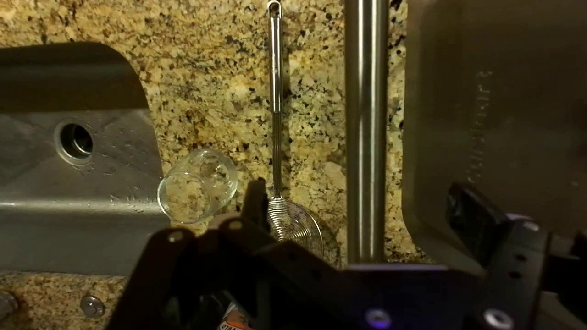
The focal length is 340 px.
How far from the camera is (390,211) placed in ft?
1.58

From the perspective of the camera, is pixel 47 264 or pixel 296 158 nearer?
pixel 296 158

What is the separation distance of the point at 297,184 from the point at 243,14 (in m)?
0.24

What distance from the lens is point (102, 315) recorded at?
65.9 centimetres

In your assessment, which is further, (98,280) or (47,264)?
(47,264)

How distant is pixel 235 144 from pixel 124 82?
1.359 ft

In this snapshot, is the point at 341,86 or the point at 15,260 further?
the point at 15,260

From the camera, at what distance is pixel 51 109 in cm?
80.7

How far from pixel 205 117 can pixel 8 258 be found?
0.62m

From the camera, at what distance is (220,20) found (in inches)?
17.36

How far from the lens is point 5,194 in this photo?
2.962 feet

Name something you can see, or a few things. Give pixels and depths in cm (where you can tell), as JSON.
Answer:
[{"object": "glass", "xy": [197, 186]}, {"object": "bar handle", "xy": [366, 128]}, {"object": "sink", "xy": [114, 160], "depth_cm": 82.0}, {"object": "wire skimmer", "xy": [275, 69]}]

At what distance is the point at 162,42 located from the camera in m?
0.46

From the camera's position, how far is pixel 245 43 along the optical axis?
1.459 ft

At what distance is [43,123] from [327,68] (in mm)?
765

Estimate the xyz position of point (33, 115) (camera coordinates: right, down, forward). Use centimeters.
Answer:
(-63.9, -12.5, 82.1)

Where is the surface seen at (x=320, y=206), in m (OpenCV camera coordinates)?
(0.037, 0.058, 0.494)

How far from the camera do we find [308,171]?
48.2 centimetres
